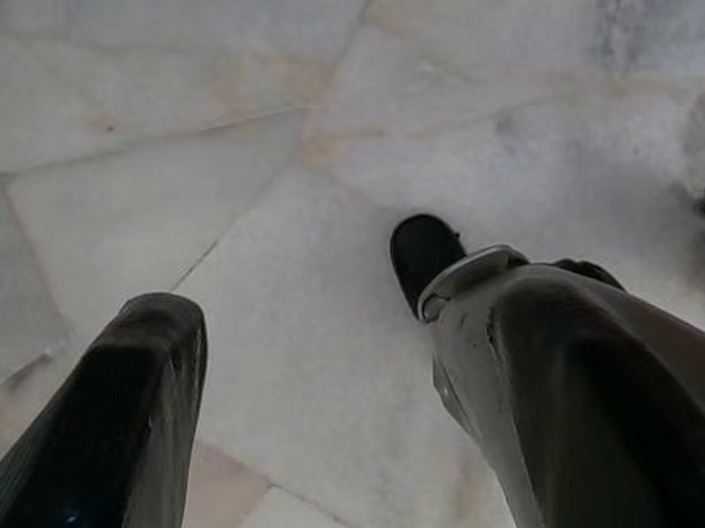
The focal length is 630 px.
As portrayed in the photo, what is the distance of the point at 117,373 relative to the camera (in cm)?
6.7

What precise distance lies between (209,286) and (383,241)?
0.187m

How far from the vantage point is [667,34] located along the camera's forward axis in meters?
0.611

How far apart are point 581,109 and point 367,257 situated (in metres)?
0.250

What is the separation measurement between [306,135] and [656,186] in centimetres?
34.4

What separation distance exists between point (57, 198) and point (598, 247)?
22.04 inches

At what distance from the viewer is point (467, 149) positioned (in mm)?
627

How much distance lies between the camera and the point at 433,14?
2.019 ft

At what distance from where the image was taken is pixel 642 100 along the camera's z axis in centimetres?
61.8

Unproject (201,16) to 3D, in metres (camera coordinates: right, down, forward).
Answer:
(-0.152, -0.250, 0.622)

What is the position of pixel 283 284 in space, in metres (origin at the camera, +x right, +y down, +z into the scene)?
(-0.072, 0.022, 0.646)

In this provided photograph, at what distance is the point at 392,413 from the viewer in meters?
0.650

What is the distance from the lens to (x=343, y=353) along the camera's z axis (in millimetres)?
648

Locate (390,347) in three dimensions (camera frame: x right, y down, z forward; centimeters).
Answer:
(3.9, 8.6, 64.5)

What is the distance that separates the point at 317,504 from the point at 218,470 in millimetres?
113

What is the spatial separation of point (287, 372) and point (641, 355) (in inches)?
23.57

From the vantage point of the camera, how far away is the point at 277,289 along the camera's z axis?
0.647 meters

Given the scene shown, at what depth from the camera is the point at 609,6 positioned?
611 mm
